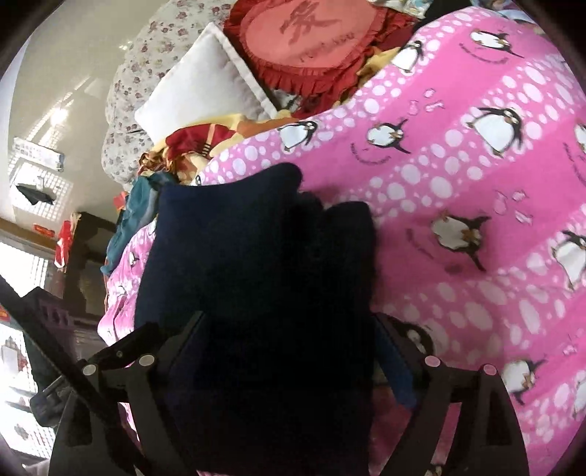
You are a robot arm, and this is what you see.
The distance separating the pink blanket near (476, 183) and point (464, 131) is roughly 2.1 inches.
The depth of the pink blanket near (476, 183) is 5.3 inches.
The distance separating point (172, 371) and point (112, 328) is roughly 17.9 inches.
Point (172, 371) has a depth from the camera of 2.5 inches.
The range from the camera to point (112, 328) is 13.1 inches.
